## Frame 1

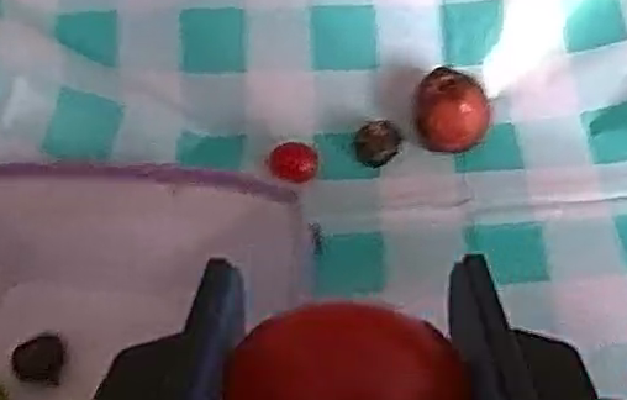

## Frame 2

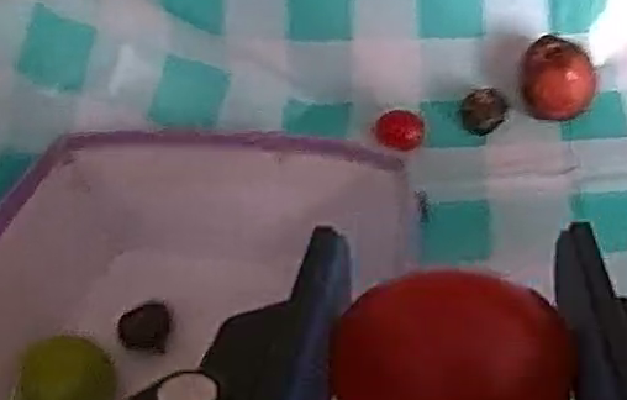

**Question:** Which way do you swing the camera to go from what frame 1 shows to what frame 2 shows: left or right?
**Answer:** Left.

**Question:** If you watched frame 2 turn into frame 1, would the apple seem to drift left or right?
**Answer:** Left.

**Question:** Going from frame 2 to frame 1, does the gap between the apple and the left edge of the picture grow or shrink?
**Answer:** Shrink.

